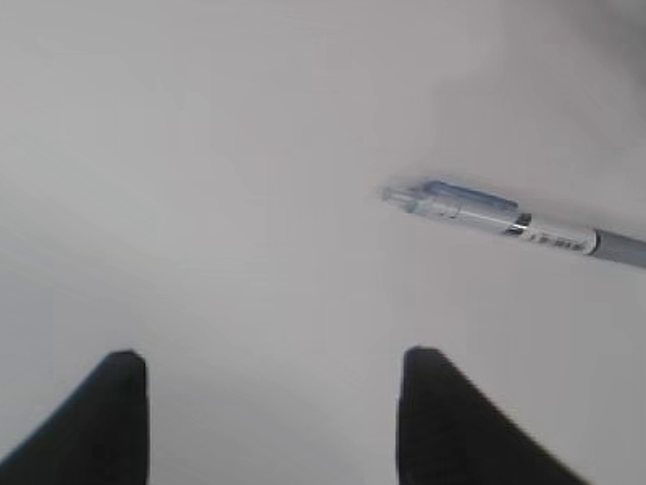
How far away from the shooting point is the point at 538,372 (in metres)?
0.338

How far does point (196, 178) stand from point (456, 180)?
10.6cm

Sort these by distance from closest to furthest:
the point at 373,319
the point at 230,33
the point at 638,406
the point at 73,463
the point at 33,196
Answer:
1. the point at 73,463
2. the point at 33,196
3. the point at 230,33
4. the point at 373,319
5. the point at 638,406

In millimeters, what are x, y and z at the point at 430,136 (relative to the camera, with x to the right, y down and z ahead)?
(43, -43, 321)

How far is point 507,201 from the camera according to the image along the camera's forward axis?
1.072 ft

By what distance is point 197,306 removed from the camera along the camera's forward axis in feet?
0.962

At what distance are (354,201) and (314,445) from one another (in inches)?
3.72

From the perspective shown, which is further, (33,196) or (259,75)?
(259,75)

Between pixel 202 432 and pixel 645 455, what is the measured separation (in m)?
0.189

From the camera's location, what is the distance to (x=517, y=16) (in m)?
0.332

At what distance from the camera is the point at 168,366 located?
290 millimetres

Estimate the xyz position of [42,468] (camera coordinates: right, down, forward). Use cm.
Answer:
(-3.0, 2.4, 8.4)

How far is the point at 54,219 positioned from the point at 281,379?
0.339ft

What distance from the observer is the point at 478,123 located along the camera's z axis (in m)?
0.328

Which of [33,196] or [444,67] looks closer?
[33,196]

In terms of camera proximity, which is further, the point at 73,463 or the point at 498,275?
the point at 498,275

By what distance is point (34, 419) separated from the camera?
27.6 cm

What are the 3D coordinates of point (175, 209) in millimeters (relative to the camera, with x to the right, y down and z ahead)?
(-55, -12, 290)

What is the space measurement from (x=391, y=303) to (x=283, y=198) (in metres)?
0.060

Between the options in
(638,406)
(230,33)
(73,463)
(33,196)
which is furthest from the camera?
(638,406)

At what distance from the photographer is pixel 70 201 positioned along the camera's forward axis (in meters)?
0.278

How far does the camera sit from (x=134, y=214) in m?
0.285

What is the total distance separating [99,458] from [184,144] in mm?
211
